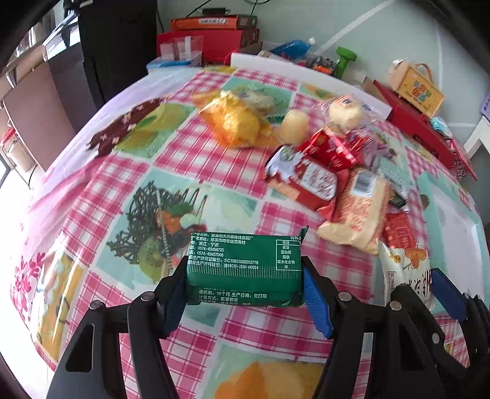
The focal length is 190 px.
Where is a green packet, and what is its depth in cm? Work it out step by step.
Pixel: (230, 268)
Edge pixels: (245, 305), (247, 234)
Size in pixels = sqrt((247 - 245)^2 + (305 - 234)^2) = 71 px
Real size: about 4.1 cm
Depth = focal length * real size / size in pixels = 190 * 4.1 / 71 = 11.0 cm
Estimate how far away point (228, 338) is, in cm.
11.5
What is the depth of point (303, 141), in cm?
21.4
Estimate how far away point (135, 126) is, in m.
0.213
